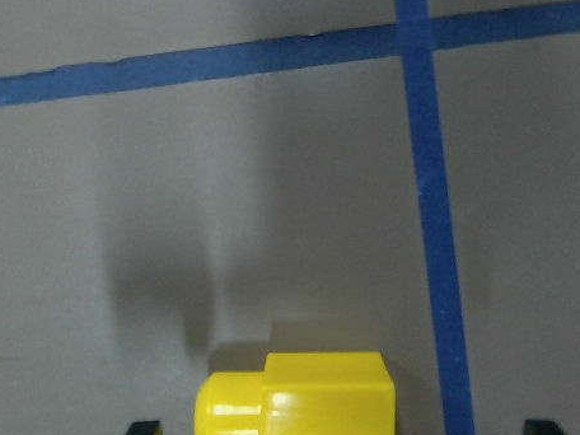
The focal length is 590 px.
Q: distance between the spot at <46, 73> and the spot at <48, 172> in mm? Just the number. 31
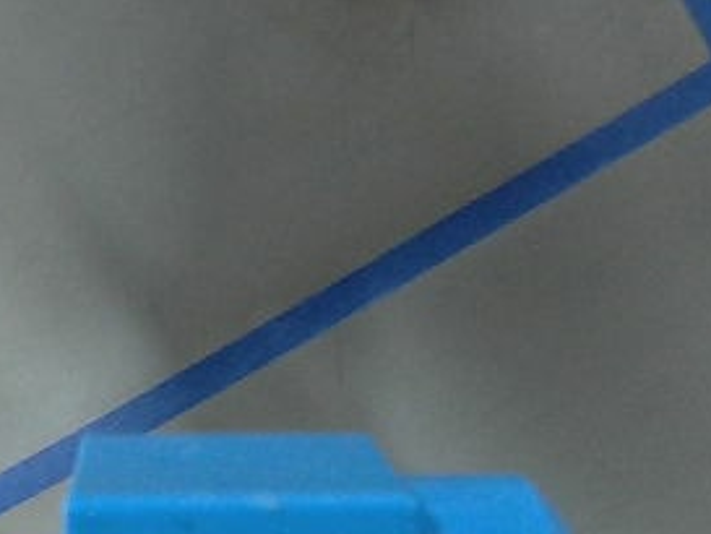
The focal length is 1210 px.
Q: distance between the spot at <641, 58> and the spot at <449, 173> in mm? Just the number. 58
